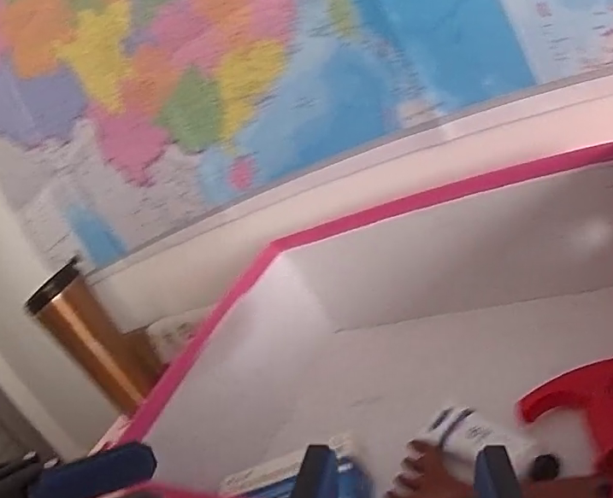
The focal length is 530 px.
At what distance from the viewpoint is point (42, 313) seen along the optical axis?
54.0cm

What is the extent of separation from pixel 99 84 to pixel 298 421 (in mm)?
399

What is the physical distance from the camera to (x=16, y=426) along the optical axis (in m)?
1.321

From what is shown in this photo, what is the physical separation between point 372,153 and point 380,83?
2.32 inches

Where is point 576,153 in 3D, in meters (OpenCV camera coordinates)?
(0.156, -0.061, 0.278)

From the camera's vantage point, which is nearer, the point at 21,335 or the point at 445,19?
the point at 445,19

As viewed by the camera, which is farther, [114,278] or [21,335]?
[21,335]

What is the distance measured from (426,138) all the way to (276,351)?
20.2 cm

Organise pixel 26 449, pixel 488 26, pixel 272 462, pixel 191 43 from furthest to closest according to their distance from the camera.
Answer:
pixel 26 449
pixel 191 43
pixel 272 462
pixel 488 26

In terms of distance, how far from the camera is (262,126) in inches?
17.25

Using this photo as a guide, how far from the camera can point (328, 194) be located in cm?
44.2

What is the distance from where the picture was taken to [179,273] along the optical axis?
2.026 feet

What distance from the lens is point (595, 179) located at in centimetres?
28.0

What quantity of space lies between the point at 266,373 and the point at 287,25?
269 mm

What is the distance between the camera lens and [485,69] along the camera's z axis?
319 mm

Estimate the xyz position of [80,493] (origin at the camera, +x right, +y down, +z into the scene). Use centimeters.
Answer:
(-10.2, 9.9, 19.4)

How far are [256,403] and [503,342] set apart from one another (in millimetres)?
190

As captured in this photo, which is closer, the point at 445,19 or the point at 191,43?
the point at 445,19

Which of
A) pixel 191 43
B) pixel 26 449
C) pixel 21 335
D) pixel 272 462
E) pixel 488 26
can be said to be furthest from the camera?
pixel 26 449

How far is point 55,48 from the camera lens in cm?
52.3

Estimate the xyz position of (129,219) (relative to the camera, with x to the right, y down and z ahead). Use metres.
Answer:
(-0.214, -0.040, 0.612)

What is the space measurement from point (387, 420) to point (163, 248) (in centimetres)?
37.0

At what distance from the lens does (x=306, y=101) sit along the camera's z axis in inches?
15.89
